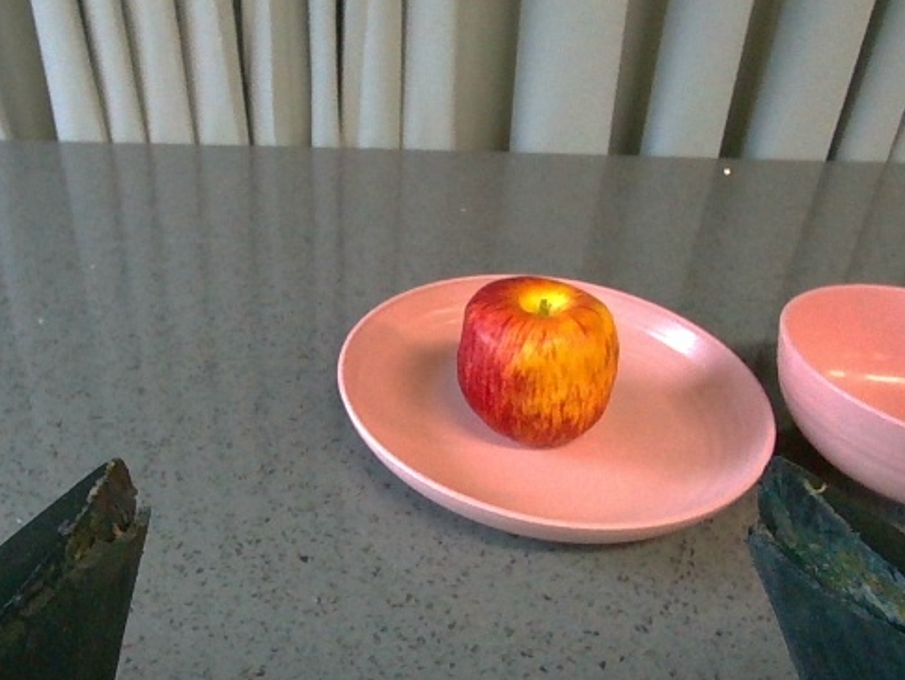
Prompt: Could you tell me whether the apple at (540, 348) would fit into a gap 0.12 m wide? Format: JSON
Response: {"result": true}

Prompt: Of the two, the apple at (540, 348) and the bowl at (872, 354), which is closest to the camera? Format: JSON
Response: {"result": "apple"}

